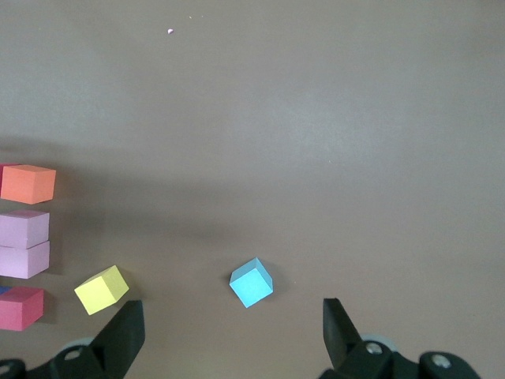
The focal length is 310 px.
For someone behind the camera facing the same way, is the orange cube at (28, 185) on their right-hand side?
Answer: no
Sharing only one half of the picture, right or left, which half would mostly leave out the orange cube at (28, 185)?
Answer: right
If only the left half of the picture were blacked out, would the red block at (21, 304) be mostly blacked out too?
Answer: yes
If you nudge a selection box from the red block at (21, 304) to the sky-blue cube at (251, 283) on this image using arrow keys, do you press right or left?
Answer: right
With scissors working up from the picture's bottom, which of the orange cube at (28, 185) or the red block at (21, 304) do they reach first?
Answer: the red block
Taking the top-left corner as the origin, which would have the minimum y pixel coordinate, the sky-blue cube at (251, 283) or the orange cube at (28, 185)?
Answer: the orange cube
